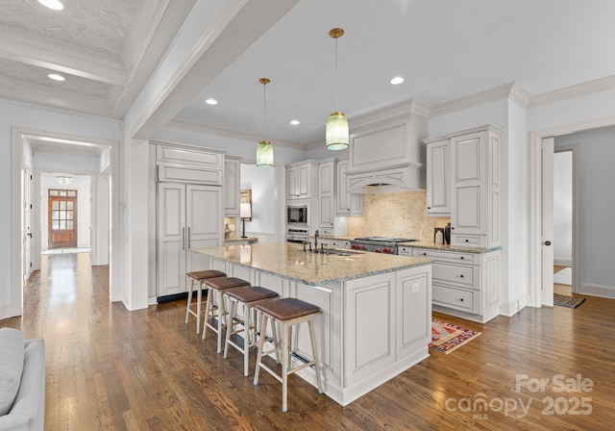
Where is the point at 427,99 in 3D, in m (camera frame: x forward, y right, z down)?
(4.33, 1.65, -1.60)

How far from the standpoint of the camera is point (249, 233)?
7.98 m

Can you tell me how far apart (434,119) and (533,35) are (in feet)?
5.98

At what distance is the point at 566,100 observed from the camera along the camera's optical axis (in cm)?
401

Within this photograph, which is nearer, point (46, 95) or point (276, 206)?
point (46, 95)

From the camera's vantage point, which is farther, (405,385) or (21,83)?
(21,83)

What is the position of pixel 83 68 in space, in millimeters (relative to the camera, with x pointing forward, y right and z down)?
(3223, -2303, -1504)

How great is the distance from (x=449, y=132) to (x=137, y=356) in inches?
182

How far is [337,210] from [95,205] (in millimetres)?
6473

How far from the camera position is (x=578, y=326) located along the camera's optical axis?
356cm

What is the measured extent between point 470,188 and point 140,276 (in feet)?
14.9

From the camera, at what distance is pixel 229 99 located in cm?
436

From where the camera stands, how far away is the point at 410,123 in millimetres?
4449

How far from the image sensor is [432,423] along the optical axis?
6.41 ft

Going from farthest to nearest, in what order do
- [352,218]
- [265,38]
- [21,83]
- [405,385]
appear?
[352,218] > [21,83] > [265,38] > [405,385]

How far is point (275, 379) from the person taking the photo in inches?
97.8

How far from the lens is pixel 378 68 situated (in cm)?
345

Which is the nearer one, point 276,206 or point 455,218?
point 455,218

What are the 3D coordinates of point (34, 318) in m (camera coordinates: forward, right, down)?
(3.94, -3.43, 1.30)

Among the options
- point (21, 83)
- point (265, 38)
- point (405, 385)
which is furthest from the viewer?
point (21, 83)

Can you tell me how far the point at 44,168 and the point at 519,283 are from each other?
967 centimetres

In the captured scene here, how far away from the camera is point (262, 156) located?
3.58 meters

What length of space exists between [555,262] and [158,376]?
8685mm
